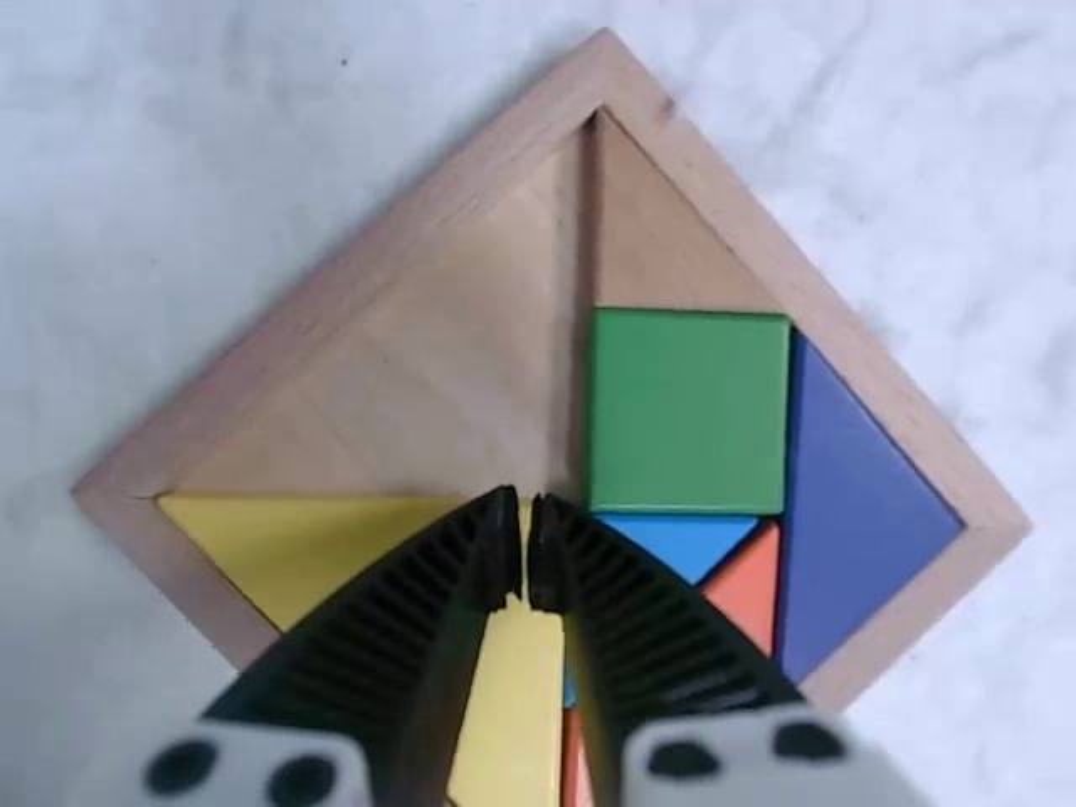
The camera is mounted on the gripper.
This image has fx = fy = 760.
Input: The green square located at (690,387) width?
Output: 1.4 inches
